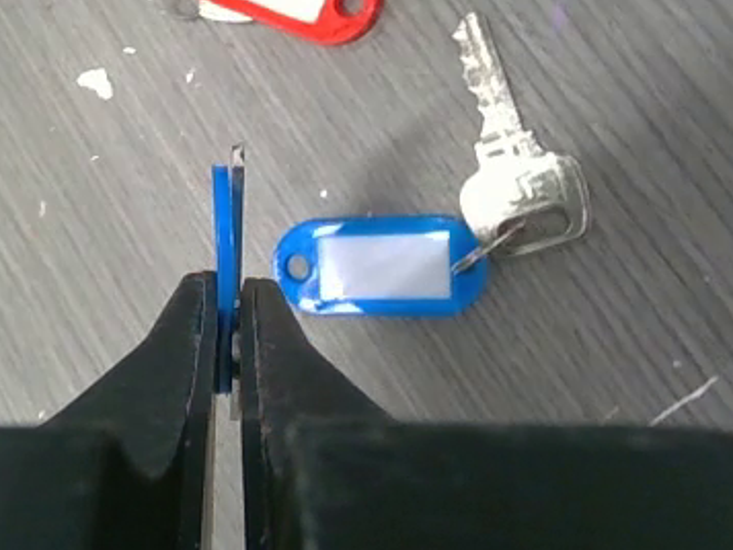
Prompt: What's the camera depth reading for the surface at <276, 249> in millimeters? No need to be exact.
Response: 190 mm

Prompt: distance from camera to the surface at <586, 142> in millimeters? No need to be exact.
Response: 174 mm

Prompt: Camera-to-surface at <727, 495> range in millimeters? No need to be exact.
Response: 37 mm

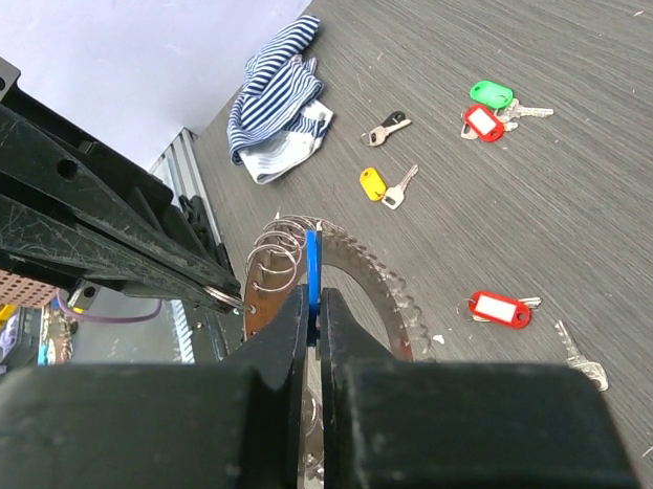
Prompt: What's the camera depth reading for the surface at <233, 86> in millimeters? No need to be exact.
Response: 806 mm

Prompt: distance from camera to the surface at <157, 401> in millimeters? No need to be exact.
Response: 33 mm

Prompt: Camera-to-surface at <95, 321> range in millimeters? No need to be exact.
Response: 758 mm

